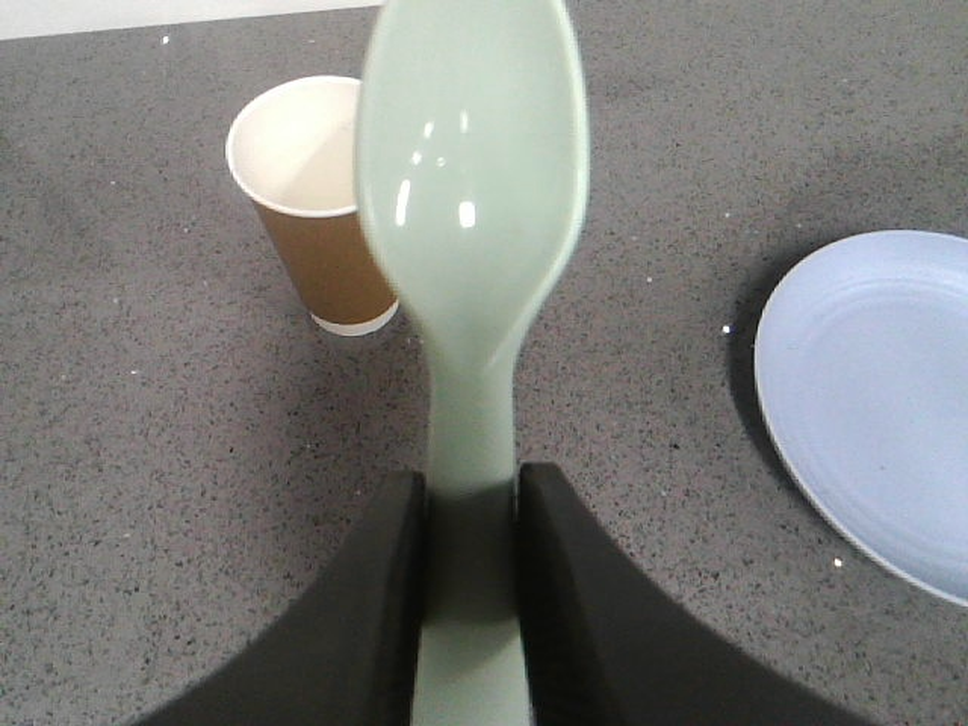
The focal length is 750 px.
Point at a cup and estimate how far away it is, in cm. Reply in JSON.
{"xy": [291, 139], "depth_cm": 38.4}
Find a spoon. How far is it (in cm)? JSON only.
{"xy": [472, 121], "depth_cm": 12.7}
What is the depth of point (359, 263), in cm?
36.6
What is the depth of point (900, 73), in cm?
56.6
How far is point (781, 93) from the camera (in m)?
0.551
